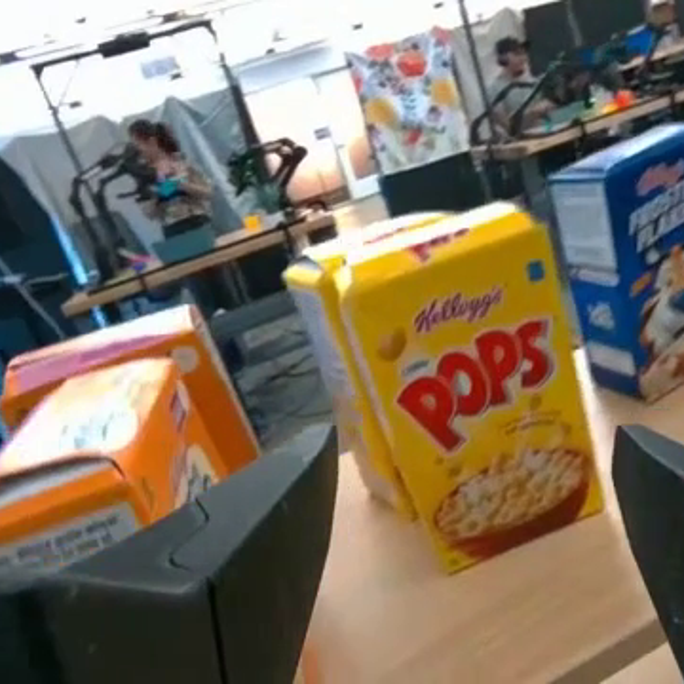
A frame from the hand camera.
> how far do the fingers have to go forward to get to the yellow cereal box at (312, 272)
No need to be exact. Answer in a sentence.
The yellow cereal box at (312, 272) lies ahead of the gripper tips, along the gripper axis, by 14 centimetres.
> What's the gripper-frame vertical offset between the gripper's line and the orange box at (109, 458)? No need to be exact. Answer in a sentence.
In the end effector frame, the vertical misalignment between the approach axis and the orange box at (109, 458) is 1 centimetre down.
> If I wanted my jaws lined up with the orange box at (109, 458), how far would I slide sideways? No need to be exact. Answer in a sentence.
The arm's lateral step to align the jaws with the orange box at (109, 458) is 8 centimetres to the left.
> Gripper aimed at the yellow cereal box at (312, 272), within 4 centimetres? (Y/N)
N
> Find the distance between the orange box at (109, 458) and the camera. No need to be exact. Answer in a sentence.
The distance between the lens and the orange box at (109, 458) is 13 centimetres.
